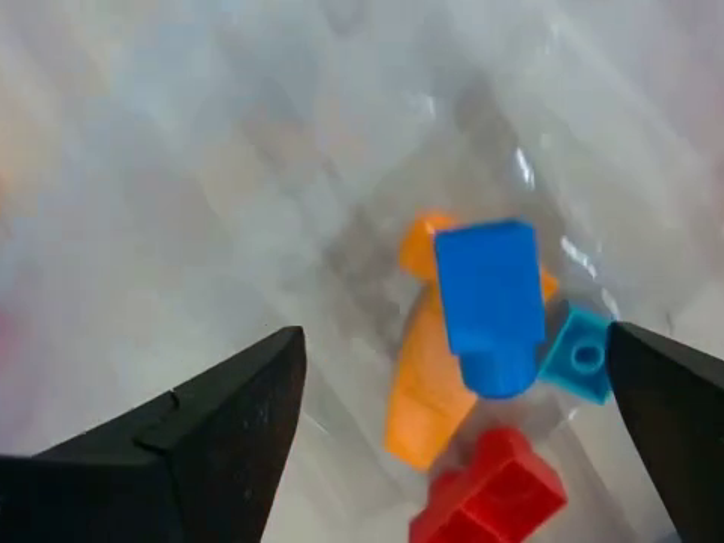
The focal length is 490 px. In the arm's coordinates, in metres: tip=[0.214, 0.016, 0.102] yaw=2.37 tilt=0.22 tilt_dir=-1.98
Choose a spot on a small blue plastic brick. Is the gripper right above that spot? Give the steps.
Small blue plastic brick: at (489, 279)
Where the gripper would land: (467, 302)
Offset right in the image ≈ 0.007 m
Offset up in the image ≈ 0.007 m
Image right, in the arm's axes = (cos(yaw), sin(yaw)) = (cos(2.37), sin(2.37)) = (-0.717, 0.697)
Image up, in the arm's axes = (-sin(yaw), cos(yaw)) = (-0.697, -0.717)
Move = offset right · image right + offset up · image up = 0.007 · (-0.717, 0.697) + 0.007 · (-0.697, -0.717) = (-0.010, 0.000) m
Target = tip + move = (0.214, 0.016) + (-0.010, 0.000) = (0.204, 0.016) m
Distance to move = √((-0.010)² + 0.000²) = 0.010 m
Lined up (within 0.02 m)? 0.010 < 0.02, so yes
